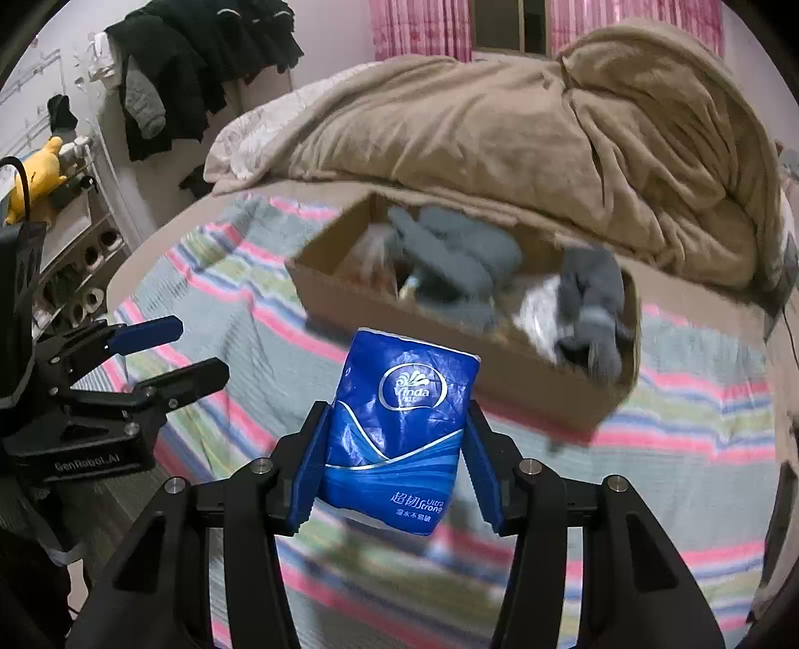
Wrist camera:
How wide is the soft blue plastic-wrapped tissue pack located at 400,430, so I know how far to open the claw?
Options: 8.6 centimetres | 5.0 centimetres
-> 5.0 centimetres
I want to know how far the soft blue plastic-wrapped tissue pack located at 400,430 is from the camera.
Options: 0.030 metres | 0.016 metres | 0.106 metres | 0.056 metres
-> 0.106 metres
